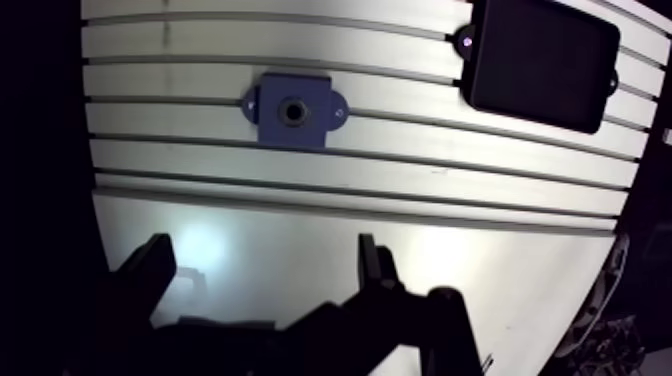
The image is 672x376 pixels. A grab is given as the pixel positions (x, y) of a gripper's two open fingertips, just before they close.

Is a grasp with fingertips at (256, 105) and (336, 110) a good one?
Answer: Yes

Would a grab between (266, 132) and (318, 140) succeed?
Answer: No

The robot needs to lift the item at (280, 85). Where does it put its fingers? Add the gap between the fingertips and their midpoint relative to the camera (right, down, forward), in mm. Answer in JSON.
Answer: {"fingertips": [[256, 104], [336, 110]], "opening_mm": 90, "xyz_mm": [-40, -101, 415]}

